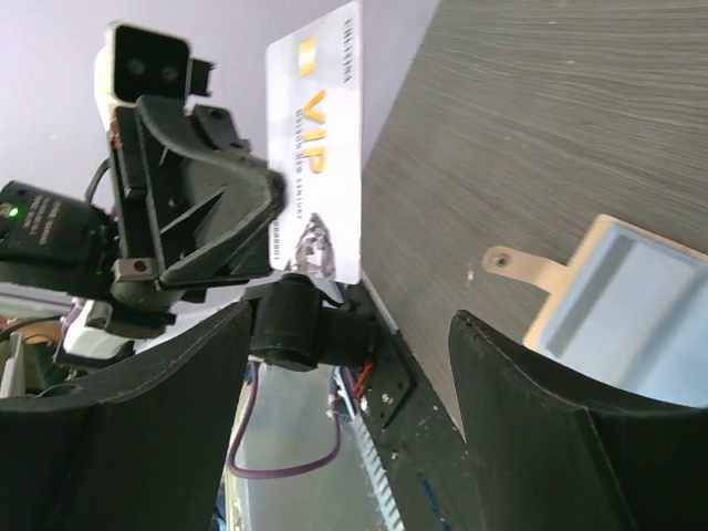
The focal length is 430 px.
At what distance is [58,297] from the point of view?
1.899 feet

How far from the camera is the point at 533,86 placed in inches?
14.48

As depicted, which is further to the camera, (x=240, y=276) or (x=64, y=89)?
(x=64, y=89)

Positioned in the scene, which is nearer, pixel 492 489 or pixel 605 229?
pixel 492 489

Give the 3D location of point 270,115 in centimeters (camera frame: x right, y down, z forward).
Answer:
(-3.2, -5.7, 16.5)

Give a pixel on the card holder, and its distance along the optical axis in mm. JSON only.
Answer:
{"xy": [625, 303], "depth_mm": 245}

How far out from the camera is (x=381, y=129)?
2.072ft

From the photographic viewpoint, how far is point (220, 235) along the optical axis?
186 millimetres

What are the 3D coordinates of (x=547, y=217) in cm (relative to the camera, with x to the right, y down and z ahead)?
(14.3, -3.6, 32.2)

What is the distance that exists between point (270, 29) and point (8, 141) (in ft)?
1.225

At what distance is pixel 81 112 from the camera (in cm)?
56.4

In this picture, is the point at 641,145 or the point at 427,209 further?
the point at 427,209

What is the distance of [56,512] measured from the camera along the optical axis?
0.195 ft

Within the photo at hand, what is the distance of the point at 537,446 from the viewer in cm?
7.8

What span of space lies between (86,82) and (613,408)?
668 millimetres

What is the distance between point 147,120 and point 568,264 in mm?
272

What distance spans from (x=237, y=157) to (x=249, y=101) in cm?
47.1

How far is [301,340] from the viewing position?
411 mm
